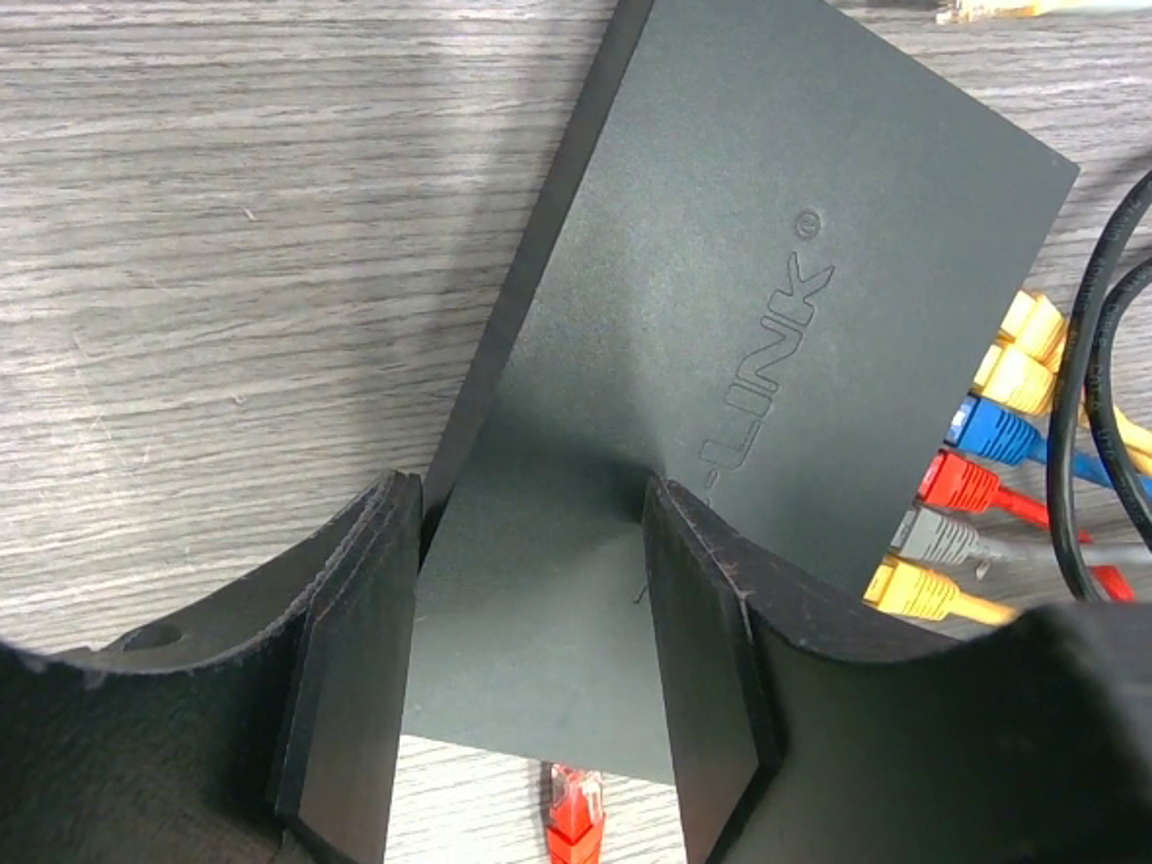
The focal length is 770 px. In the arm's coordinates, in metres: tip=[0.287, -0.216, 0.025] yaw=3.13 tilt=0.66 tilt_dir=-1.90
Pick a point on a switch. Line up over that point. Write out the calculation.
Switch: pixel (763, 262)
Going straight down, the gripper lands at: (532, 495)
Gap right in the image ≈ 0.043 m
Gap up in the image ≈ 0.046 m
Image right, in the arm's axes = (cos(yaw), sin(yaw)) = (cos(3.13), sin(3.13)) = (-1.000, 0.012)
Image up, in the arm's axes = (-sin(yaw), cos(yaw)) = (-0.012, -1.000)
Move = gap right × image right + gap up × image up = 0.043 × (-1.000, 0.012) + 0.046 × (-0.012, -1.000) = (-0.044, -0.045) m
Goal = tip + move = (0.287, -0.216) + (-0.044, -0.045) = (0.243, -0.261) m
Length of the move = √((-0.044)² + (-0.045)²) = 0.063 m
Lined up before the move (within 0.02 m)? 0.063 ≥ 0.02, so no
